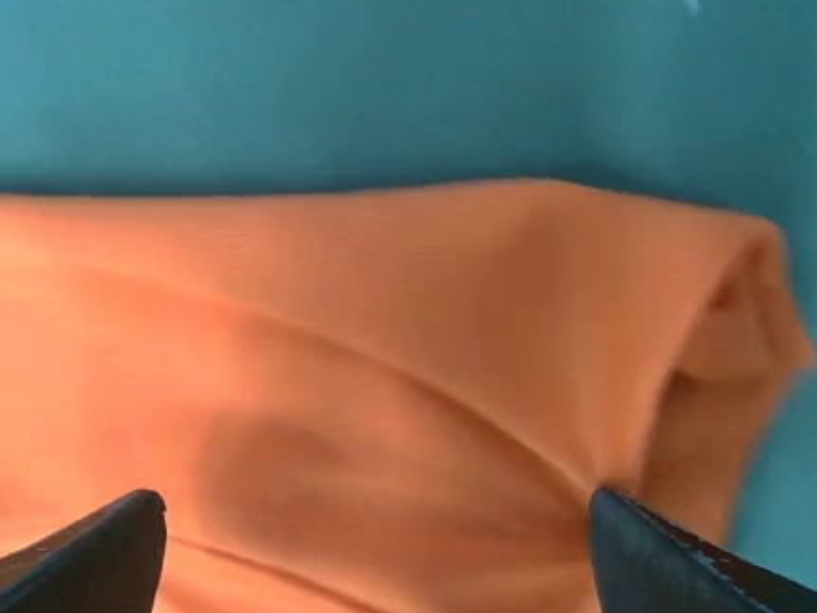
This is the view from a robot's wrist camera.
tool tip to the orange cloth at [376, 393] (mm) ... 22
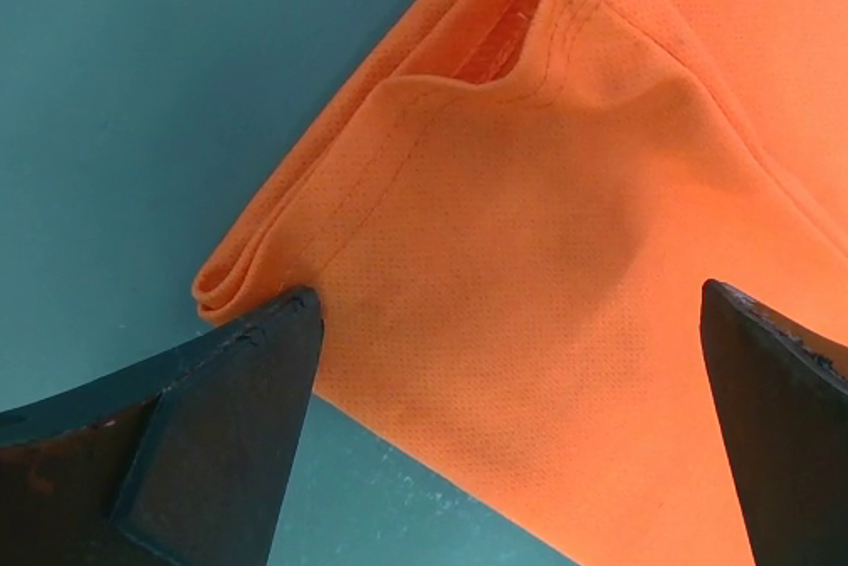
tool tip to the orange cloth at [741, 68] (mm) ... 91
